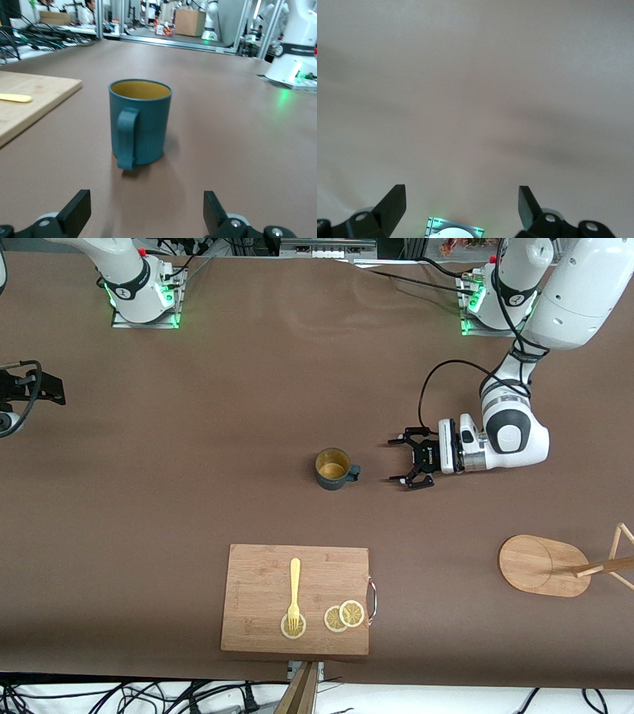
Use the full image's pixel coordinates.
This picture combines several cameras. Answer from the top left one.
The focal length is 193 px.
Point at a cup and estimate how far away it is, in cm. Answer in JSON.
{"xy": [140, 123], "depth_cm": 21.7}
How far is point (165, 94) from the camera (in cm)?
25.3
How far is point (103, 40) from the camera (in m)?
1.374
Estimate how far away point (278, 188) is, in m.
0.240
